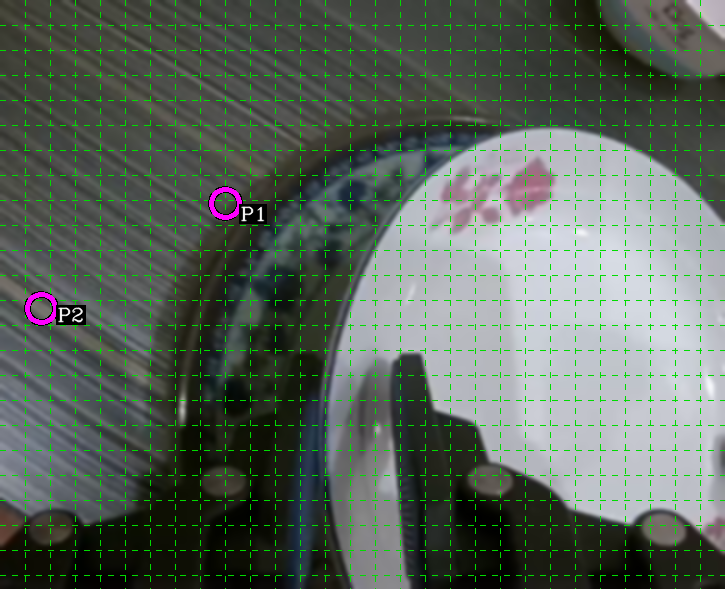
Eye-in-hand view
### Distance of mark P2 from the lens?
15.0 cm

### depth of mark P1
17.7 cm

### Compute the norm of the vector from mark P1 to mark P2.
6.7 cm

